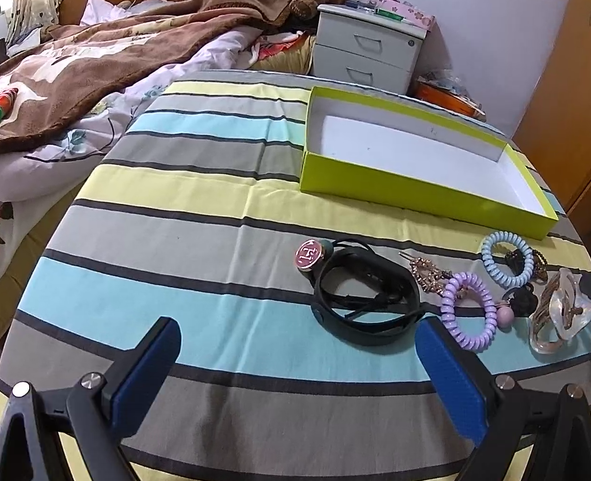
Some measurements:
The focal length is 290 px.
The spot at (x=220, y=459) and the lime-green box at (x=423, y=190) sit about 21.9 cm from each other.
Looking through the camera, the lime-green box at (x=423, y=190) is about 20.7 cm away.
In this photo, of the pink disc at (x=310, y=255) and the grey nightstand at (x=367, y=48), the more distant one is the grey nightstand.
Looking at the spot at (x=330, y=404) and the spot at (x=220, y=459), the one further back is the spot at (x=330, y=404).
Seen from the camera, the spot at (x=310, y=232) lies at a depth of 19.8 cm.
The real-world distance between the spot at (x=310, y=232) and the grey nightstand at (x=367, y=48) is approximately 98.2 cm.
